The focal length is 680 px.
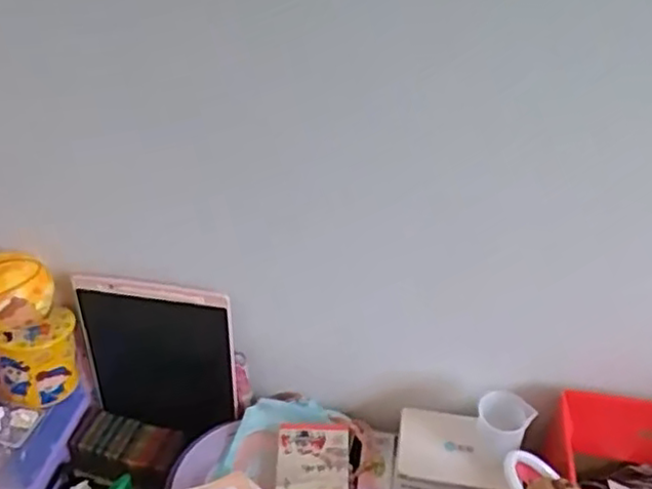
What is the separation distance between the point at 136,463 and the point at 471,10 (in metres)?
0.69

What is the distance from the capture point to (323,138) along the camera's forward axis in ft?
1.78

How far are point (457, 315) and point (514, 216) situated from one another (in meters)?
0.15

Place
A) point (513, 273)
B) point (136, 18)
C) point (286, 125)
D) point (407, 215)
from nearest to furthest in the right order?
point (136, 18)
point (286, 125)
point (407, 215)
point (513, 273)

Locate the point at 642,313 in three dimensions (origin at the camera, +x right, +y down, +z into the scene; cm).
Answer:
(35.0, 7.6, 73.4)

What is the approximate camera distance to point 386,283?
73.8 centimetres

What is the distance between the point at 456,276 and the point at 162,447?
450 mm

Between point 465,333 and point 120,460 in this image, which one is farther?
point 120,460

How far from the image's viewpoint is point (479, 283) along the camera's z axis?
2.412 feet

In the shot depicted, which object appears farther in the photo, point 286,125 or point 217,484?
point 217,484

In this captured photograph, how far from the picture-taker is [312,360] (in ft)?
2.74

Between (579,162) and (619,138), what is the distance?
1.62 inches

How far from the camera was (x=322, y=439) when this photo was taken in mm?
825

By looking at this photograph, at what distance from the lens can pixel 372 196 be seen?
0.63 meters

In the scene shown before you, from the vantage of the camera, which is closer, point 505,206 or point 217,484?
point 505,206

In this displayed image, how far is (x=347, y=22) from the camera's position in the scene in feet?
1.35

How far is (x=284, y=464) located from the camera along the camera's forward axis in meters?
0.80

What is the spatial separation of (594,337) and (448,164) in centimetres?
30.3

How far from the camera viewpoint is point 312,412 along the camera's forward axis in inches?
34.21

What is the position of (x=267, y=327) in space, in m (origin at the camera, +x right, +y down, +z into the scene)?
(-0.069, 0.098, 0.800)

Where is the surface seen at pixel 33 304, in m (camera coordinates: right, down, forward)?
(-0.338, 0.070, 0.794)

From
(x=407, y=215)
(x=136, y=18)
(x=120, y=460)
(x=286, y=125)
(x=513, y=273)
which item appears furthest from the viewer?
(x=120, y=460)

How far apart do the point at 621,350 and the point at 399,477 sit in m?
0.29
